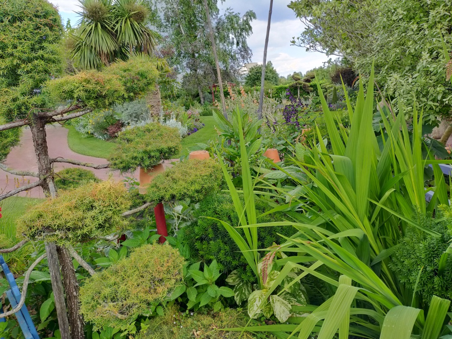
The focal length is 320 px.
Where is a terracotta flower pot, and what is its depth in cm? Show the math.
Position in the image: (148, 176)
Edge pixels: (138, 189), (160, 163)
Size in the image = sqrt((160 - 138)^2 + (189 - 163)^2) = 34 px
Real size ≈ 19.4 cm
Depth = focal length * real size / size in the image = 320 * 19.4 / 34 = 182.6 cm
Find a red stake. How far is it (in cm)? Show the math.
Position in the image: (161, 222)
Edge pixels: (158, 204), (163, 242)
Size in the image = sqrt((163 - 158)^2 + (242 - 204)^2) = 38 px
Real size ≈ 21.7 cm
Depth = focal length * real size / size in the image = 320 * 21.7 / 38 = 182.7 cm
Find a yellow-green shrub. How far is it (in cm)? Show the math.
Position in the image: (77, 214)
Edge pixels: (17, 229), (129, 201)
Size in the image = sqrt((129 - 17)^2 + (229 - 201)^2) = 115 px
Real size ≈ 42.8 cm
Depth = focal length * real size / size in the image = 320 * 42.8 / 115 = 119.1 cm
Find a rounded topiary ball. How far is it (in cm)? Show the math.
Position in the image: (130, 285)
Edge pixels: (83, 315), (180, 255)
Size in the image = sqrt((180 - 83)^2 + (315 - 255)^2) = 114 px
Real size ≈ 42.3 cm
Depth = focal length * real size / size in the image = 320 * 42.3 / 114 = 118.7 cm
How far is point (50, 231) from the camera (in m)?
1.181
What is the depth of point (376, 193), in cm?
127.7
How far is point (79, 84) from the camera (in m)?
1.479
